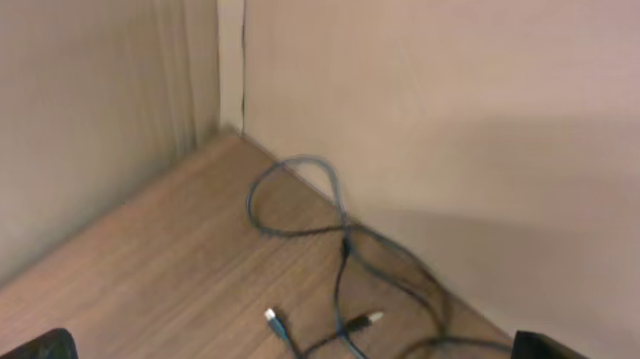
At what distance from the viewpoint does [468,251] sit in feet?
1.221

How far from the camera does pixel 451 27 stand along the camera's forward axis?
10.76 inches

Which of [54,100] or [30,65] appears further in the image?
[54,100]

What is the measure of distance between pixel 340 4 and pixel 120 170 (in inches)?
9.82

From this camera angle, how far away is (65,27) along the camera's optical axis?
291 mm

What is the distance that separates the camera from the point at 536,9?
237mm

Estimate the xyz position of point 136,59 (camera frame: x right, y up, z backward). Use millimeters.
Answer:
(-146, 95, -357)

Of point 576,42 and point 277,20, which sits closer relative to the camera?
point 576,42

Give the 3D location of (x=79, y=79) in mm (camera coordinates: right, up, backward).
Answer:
(-175, 73, -323)

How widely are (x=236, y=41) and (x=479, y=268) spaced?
28.6 cm

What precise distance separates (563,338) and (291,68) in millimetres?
306

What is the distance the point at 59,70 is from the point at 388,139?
0.800 ft

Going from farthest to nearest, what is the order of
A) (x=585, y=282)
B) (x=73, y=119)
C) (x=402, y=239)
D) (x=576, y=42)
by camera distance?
(x=402, y=239), (x=73, y=119), (x=585, y=282), (x=576, y=42)

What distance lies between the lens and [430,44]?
0.289 metres

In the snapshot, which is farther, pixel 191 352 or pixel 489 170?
pixel 191 352

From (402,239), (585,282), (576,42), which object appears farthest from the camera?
(402,239)

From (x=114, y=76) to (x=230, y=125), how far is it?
0.163m

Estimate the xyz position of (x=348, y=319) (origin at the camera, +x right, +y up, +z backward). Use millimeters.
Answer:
(24, -120, -391)

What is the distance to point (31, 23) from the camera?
0.272 meters

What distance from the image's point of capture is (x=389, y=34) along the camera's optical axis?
0.305m

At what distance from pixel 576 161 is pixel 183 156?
36.2 centimetres

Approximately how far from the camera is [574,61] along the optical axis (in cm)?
24.0

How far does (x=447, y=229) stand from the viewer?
37.4 centimetres
